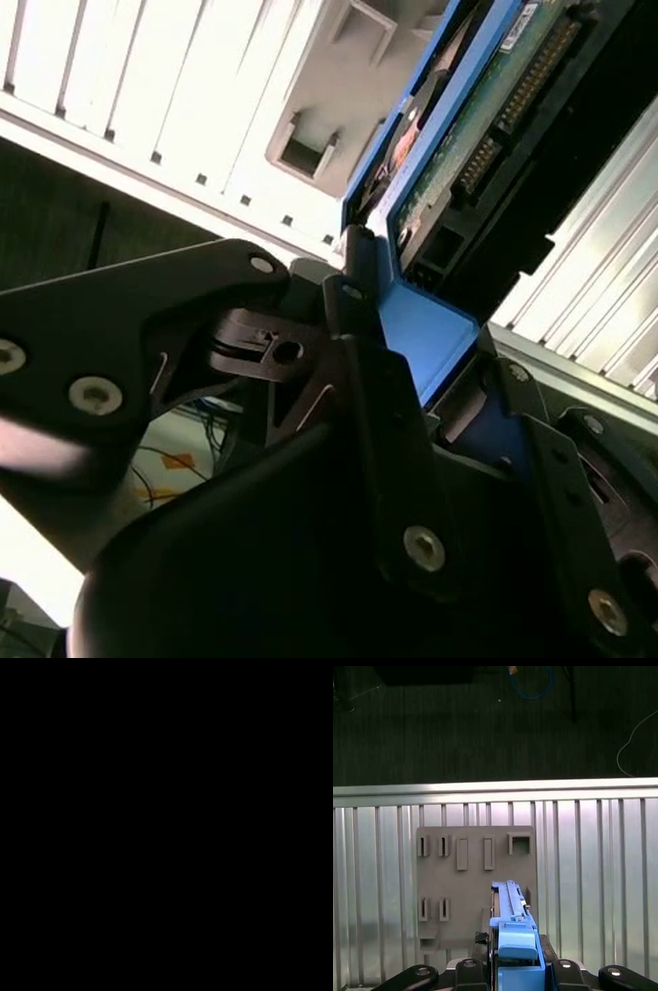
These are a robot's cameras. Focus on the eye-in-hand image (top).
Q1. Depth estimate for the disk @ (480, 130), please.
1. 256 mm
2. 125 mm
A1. 2

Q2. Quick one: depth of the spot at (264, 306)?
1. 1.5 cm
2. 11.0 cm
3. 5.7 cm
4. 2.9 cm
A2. 2

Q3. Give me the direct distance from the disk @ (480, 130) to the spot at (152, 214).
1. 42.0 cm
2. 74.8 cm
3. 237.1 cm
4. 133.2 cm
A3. 4

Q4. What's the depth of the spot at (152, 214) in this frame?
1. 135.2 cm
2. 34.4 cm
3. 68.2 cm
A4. 1

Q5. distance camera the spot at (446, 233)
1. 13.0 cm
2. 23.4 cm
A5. 1

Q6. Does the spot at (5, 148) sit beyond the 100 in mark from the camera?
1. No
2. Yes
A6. 1

